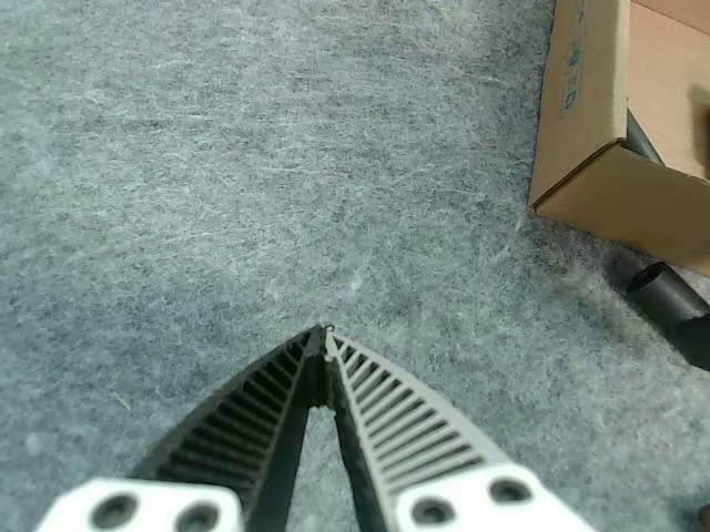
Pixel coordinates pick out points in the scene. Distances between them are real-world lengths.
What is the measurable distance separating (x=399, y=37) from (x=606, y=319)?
0.14m

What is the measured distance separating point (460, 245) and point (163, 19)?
147mm

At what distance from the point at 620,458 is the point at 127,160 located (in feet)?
0.65

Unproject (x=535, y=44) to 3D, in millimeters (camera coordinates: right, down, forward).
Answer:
(85, -104, 236)

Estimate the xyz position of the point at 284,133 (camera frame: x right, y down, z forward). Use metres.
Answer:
(-0.027, -0.051, 0.191)

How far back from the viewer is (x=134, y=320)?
0.514 ft

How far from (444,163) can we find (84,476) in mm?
161

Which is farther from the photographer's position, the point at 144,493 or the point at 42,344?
the point at 42,344

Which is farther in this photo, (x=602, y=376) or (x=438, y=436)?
(x=602, y=376)

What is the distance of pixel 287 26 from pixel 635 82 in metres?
0.16

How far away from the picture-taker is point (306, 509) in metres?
0.15

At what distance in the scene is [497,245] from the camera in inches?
7.59

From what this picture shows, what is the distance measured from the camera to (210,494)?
74 mm

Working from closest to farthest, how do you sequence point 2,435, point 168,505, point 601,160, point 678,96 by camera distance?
point 168,505 → point 2,435 → point 601,160 → point 678,96

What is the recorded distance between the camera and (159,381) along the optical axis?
152mm

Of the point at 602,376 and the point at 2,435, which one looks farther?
the point at 602,376

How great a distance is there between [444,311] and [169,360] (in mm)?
93

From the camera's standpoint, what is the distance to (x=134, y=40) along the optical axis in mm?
193

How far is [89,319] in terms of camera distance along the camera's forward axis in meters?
0.15

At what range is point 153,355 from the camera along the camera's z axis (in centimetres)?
15.4

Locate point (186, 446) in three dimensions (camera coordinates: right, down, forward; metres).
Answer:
(-0.029, 0.032, 0.088)

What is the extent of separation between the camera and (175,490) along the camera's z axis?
7.5 cm

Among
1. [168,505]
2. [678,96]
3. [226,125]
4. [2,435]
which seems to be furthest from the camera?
[678,96]
